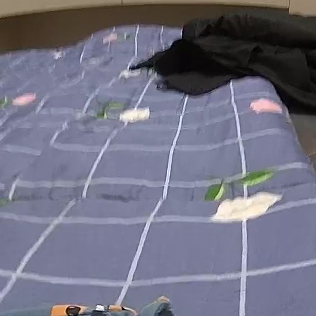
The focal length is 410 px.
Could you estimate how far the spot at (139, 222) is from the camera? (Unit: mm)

293 millimeters.

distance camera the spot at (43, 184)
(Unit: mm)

351 millimeters.

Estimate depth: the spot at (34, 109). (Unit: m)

0.570 meters.

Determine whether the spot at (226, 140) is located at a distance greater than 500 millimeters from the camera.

Nope.

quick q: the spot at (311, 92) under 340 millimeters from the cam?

Nope.

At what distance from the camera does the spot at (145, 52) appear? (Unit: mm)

930 millimeters.

